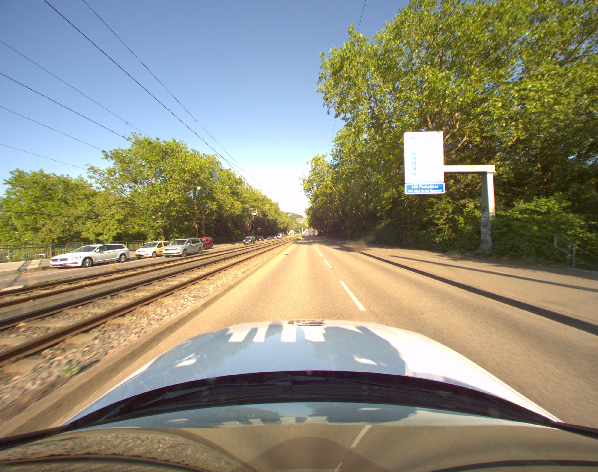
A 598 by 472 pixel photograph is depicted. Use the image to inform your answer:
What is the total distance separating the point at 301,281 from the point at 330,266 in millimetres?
3452

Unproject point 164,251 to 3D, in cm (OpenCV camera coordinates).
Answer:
(-1382, 165, 2224)

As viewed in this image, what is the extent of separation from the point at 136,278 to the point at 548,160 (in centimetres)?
1968

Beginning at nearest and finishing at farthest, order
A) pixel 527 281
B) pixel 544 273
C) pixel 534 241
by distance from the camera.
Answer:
1. pixel 527 281
2. pixel 544 273
3. pixel 534 241

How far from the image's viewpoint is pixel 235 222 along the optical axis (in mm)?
72392

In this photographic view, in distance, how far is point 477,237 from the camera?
1254 centimetres

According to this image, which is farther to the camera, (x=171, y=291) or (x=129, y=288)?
(x=129, y=288)

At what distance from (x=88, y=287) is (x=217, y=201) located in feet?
107

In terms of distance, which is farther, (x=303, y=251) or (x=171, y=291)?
(x=303, y=251)

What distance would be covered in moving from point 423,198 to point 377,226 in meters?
15.1

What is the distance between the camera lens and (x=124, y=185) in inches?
1182

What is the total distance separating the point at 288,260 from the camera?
1320cm

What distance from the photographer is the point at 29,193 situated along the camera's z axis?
39.7 metres

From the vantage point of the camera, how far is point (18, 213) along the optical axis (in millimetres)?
38450

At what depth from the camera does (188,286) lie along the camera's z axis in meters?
6.59

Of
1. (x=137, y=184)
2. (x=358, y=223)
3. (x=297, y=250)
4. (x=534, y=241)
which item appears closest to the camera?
(x=534, y=241)

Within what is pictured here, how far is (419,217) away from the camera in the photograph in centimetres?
1633

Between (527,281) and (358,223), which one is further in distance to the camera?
(358,223)

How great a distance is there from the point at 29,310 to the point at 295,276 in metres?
6.20

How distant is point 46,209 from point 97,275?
50.1 metres

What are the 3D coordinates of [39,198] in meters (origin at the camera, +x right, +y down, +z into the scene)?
(-48.29, -6.48, 40.97)

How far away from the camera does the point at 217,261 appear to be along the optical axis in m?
12.6

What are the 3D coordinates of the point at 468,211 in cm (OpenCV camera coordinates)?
(1077, -149, 1453)
